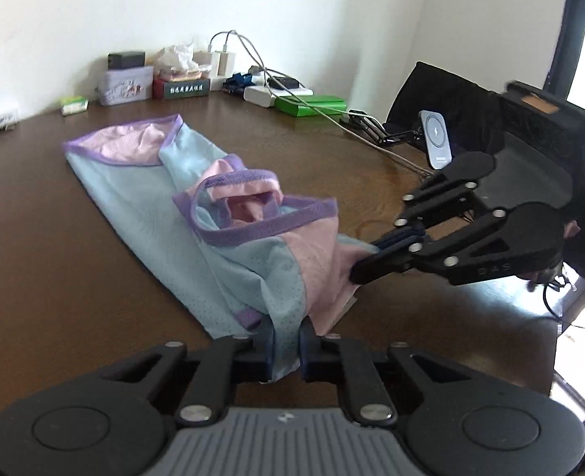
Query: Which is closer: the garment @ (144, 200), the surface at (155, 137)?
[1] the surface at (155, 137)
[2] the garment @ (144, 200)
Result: 2
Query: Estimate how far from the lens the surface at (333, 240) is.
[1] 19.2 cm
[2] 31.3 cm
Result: 1
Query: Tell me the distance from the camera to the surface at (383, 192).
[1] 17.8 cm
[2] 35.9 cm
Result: 2
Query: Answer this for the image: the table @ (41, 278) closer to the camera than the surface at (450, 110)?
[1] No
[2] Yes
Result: 2
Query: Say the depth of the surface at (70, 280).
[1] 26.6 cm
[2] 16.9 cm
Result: 2
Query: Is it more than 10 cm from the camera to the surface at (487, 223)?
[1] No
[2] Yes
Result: 2
